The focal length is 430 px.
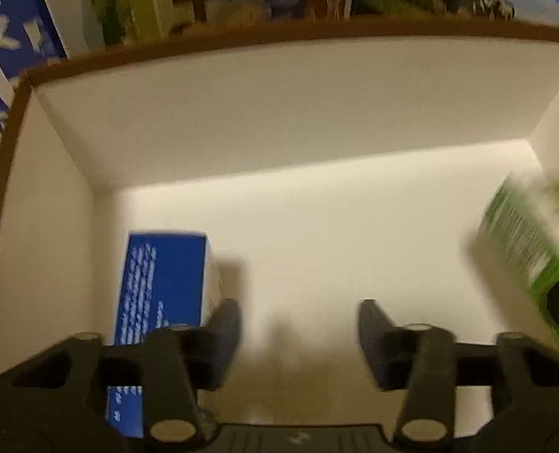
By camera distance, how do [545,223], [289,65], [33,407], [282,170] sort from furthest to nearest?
[282,170]
[289,65]
[545,223]
[33,407]

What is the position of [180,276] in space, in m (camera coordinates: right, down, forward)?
(-0.043, 0.022, 0.184)

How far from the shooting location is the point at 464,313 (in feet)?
0.792

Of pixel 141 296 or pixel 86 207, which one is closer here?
pixel 141 296

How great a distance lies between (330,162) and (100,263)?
6.53 inches

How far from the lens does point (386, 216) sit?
27.2 cm

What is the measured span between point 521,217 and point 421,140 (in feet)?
0.404

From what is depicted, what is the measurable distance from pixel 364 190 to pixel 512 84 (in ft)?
0.410

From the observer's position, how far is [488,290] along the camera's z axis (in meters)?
0.248

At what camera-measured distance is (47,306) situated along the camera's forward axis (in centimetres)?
18.0

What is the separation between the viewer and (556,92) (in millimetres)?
251

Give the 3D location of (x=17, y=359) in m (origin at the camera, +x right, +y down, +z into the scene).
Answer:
(-0.105, 0.054, 0.143)

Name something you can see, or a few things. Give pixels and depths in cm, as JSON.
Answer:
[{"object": "open box", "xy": [299, 109], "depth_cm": 23.9}]

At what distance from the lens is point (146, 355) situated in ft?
0.287

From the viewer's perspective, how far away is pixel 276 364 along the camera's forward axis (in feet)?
0.751

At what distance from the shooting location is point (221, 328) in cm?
12.0

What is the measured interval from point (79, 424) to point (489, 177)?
302 mm
